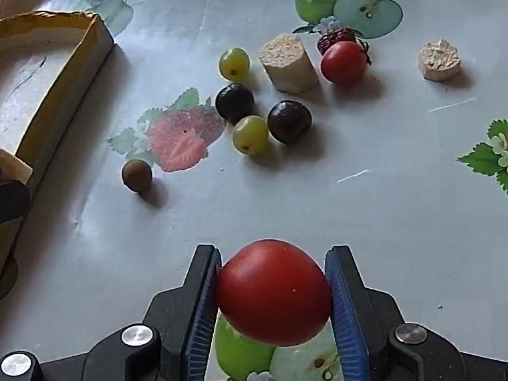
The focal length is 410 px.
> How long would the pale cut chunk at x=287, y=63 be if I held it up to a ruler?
0.044 metres
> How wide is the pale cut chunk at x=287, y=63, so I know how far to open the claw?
0.031 metres
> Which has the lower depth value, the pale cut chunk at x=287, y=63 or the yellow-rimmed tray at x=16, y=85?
The pale cut chunk
